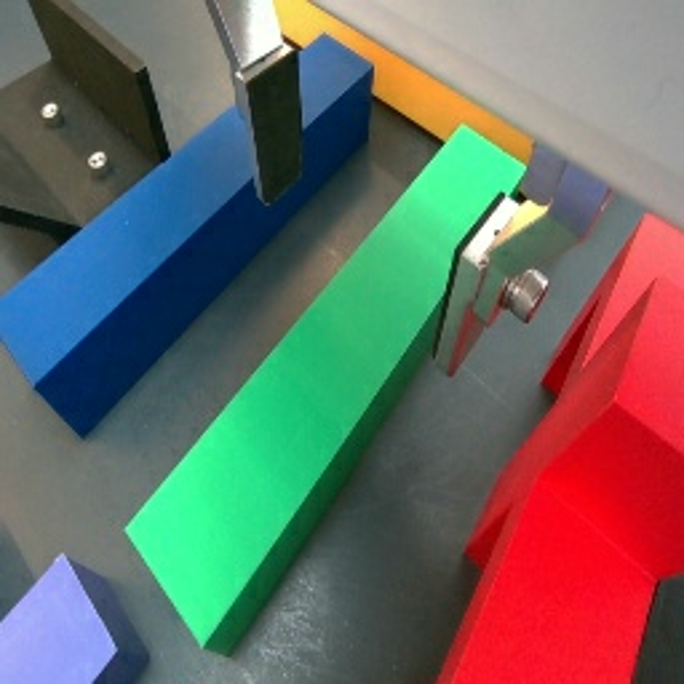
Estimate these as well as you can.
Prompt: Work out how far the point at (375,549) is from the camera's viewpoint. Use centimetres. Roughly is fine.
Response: About 16 cm.

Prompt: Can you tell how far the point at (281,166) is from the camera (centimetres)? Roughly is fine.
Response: About 16 cm.

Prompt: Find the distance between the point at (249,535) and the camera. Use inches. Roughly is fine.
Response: About 5 in.

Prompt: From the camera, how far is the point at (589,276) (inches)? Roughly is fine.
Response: About 9 in.

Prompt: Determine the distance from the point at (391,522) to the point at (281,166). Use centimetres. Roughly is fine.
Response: About 11 cm.

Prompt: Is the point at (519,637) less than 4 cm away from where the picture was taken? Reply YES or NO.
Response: NO.

